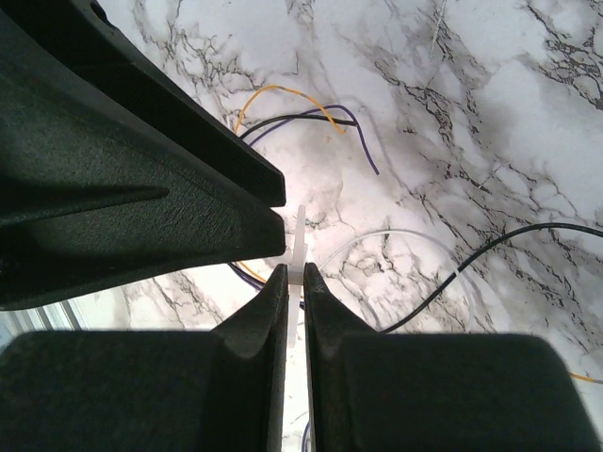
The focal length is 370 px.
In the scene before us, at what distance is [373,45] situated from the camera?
22.7 cm

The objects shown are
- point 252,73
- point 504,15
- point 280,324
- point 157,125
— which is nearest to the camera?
point 280,324

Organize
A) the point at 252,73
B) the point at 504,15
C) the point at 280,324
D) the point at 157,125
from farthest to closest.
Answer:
1. the point at 252,73
2. the point at 504,15
3. the point at 157,125
4. the point at 280,324

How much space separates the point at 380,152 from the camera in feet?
0.749

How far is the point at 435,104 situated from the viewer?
0.713 feet

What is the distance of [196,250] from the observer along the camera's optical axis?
0.102 meters

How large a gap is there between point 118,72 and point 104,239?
0.164 ft

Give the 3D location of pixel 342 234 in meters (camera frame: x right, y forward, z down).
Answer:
(0.025, 0.237, 0.004)

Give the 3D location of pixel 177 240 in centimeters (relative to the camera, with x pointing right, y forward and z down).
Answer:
(-3.4, 10.0, 0.3)

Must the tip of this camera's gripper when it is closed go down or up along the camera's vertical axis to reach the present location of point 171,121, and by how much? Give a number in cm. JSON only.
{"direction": "up", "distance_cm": 5.1}

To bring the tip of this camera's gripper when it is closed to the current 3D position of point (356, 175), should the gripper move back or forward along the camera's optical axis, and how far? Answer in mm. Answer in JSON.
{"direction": "forward", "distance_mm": 84}

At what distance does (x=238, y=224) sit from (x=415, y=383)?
76 millimetres

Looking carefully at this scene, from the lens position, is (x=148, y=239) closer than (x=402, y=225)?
Yes

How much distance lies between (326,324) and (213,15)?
10.03 inches

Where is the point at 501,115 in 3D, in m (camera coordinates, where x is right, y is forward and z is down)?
(0.112, 0.207, -0.064)

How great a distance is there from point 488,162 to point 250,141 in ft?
0.494

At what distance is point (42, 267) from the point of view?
0.096m

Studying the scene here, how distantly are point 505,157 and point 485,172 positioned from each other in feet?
0.043

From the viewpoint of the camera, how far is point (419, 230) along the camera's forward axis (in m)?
0.223

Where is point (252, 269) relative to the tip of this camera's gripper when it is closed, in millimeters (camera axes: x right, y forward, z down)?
(-29, 108, 11)

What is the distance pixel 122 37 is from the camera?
116 millimetres

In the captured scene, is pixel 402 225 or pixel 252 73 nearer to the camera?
pixel 402 225

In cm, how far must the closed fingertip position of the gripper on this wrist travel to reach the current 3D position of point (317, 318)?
6.0

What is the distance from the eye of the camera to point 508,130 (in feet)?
0.677

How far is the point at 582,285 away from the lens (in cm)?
19.8

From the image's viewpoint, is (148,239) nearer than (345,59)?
Yes
